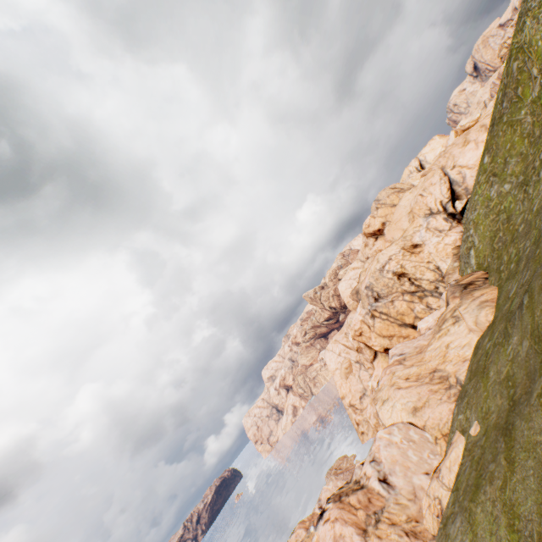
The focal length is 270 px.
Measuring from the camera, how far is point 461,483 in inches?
602

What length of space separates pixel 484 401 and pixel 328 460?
75820 mm

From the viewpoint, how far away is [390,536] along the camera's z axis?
16.5 meters

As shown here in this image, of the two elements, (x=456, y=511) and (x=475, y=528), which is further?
(x=456, y=511)

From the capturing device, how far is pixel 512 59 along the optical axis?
30984mm

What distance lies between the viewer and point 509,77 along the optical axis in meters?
31.7

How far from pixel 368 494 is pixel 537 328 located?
15694 mm

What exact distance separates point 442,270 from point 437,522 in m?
38.9

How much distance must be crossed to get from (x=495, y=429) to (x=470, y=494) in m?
3.42

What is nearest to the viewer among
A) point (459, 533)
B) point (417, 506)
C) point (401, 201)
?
point (459, 533)

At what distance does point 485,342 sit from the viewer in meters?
21.3

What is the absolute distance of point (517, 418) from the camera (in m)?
12.1

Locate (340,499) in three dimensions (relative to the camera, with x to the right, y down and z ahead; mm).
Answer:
(5060, 16528, 19625)

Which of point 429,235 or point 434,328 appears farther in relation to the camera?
point 429,235

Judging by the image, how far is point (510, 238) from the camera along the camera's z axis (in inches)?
1072

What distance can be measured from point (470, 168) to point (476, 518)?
48813 mm

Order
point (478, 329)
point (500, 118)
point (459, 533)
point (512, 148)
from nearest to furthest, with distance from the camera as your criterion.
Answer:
point (459, 533)
point (478, 329)
point (512, 148)
point (500, 118)

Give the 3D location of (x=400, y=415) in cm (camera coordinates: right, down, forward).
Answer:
(1227, 1372, 2575)

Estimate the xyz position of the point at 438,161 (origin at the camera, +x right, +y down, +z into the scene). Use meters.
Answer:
(30.67, -20.11, 49.69)

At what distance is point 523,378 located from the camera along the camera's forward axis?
13008 mm

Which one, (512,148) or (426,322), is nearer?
(512,148)

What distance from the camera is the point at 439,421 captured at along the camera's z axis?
2273 cm

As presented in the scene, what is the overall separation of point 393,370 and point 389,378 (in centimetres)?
115
